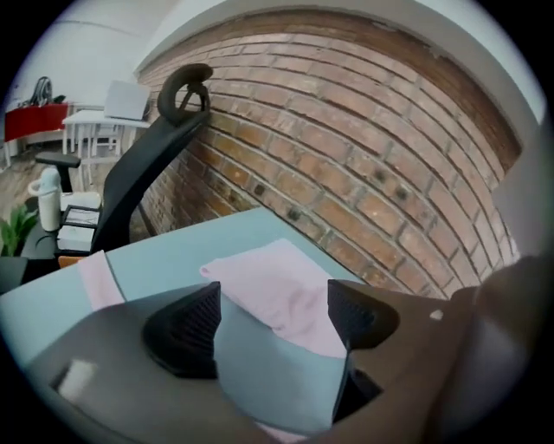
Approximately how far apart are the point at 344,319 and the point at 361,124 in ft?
1.065

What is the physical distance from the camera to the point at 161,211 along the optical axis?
61.8 cm

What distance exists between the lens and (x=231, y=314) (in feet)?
0.344

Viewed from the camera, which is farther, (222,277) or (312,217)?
(312,217)

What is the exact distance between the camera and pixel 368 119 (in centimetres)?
19.6

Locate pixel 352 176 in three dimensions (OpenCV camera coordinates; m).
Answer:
(0.157, -0.090, 0.238)

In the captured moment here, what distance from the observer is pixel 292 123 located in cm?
26.1

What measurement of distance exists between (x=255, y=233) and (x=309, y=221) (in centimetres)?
13.3

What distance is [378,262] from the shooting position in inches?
9.66

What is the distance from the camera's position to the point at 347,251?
0.272m

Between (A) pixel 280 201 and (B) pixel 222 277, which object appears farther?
(A) pixel 280 201

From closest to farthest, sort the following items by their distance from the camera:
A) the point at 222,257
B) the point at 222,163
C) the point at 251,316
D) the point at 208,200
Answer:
the point at 251,316, the point at 222,257, the point at 222,163, the point at 208,200

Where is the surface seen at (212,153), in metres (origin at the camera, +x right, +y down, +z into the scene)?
(-0.206, -0.217, 0.371)

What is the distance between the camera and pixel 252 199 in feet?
1.132

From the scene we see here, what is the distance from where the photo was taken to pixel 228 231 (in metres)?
0.198

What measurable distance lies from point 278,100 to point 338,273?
0.432 m

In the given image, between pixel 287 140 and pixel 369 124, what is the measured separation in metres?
0.181

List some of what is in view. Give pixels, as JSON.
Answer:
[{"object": "sleeve", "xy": [277, 287]}, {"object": "black chair", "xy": [148, 169]}]
